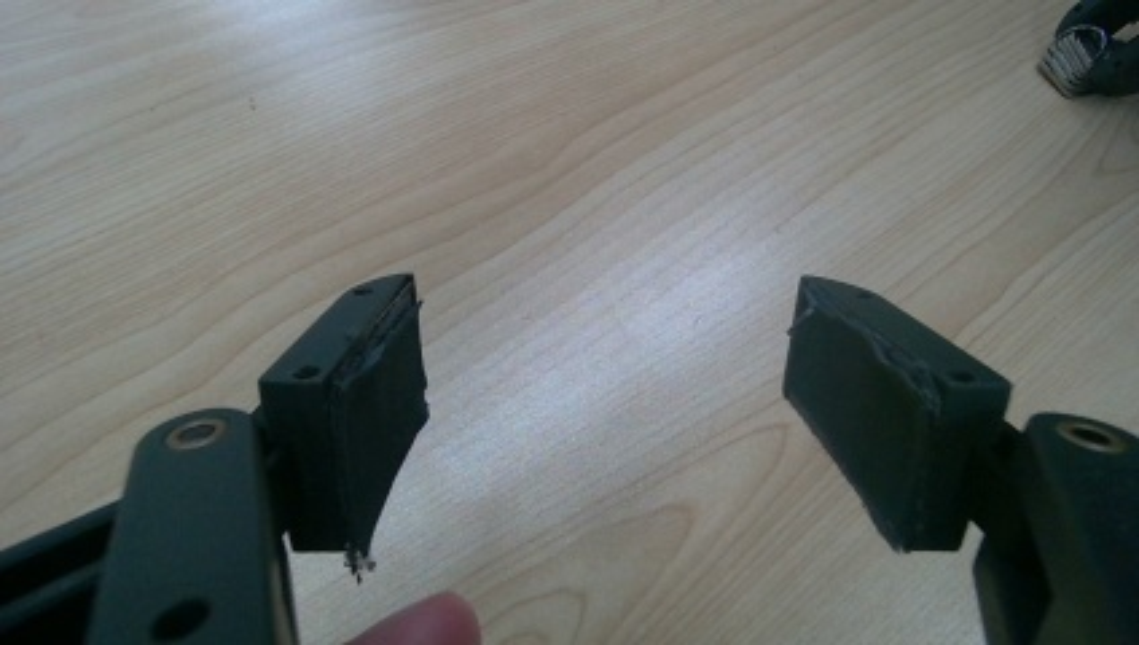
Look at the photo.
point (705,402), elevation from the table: 0.0 centimeters.
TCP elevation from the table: 7.1 centimeters.
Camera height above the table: 16.5 centimeters.
